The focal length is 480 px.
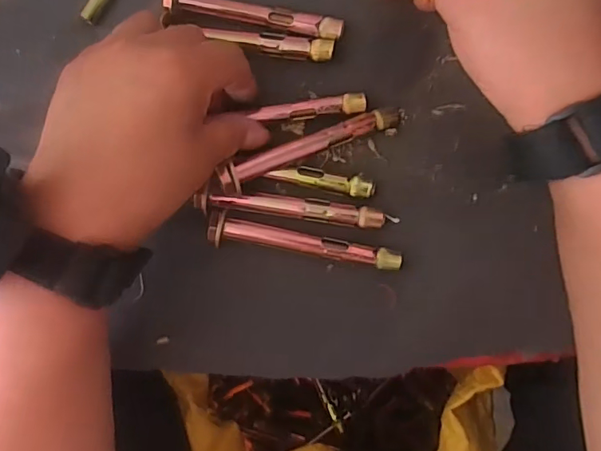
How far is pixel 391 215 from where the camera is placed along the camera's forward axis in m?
0.273

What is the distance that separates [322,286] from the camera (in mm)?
272

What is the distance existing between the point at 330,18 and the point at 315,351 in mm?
185

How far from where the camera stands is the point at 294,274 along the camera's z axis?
0.273 m

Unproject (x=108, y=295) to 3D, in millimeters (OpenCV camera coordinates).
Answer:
(-81, 30, 192)

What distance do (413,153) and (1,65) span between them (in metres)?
0.266

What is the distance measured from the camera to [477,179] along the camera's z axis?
0.274 m

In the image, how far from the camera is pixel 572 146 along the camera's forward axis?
193mm

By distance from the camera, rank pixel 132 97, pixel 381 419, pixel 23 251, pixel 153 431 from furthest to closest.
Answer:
pixel 381 419 > pixel 153 431 > pixel 132 97 > pixel 23 251

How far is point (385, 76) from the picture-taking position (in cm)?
27.9

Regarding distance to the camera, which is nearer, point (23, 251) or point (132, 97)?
point (23, 251)

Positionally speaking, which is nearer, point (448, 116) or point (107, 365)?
point (107, 365)

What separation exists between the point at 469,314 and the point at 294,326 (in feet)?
0.308

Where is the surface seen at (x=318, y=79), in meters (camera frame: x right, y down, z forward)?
(0.009, -0.083, 0.274)

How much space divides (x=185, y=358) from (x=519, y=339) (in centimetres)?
18.4

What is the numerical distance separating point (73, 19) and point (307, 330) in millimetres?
241

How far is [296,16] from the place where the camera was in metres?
0.268

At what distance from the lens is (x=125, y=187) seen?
0.190m

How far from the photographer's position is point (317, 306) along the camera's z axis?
0.895 feet

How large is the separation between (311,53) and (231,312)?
0.504 ft

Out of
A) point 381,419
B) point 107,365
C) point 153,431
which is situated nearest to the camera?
point 107,365

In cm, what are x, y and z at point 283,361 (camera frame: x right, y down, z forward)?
(-1.1, 7.7, 27.4)

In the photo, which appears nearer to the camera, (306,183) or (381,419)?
(306,183)
